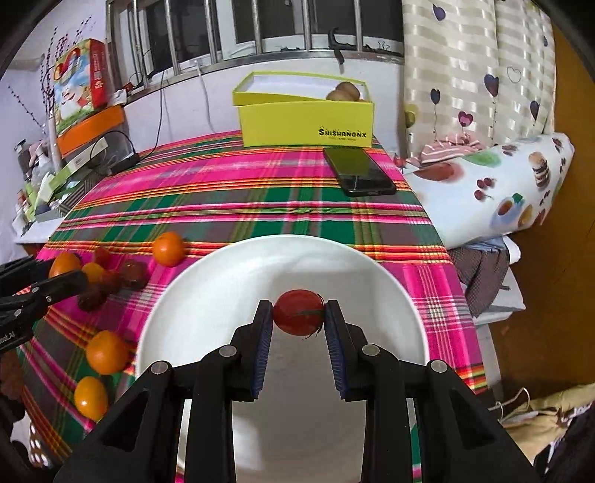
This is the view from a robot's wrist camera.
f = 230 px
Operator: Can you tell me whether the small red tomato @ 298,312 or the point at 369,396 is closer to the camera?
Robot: the point at 369,396
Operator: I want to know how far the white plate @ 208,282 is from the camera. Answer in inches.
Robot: 7.1 in
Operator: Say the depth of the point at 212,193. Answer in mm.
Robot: 314 mm
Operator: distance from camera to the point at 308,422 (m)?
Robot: 0.109 m
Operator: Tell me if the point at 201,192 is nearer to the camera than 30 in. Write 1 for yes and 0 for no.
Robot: 1
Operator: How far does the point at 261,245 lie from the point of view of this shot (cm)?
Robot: 19.2 cm
